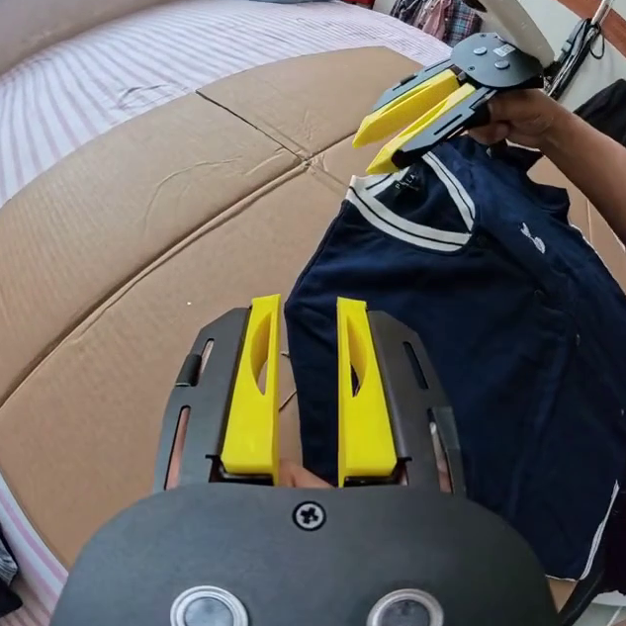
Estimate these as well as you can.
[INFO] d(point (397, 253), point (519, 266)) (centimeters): 21.5
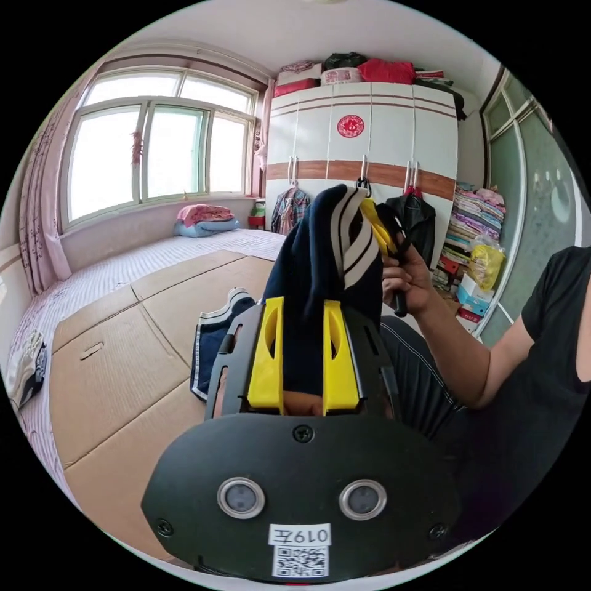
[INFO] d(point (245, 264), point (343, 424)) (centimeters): 104.2
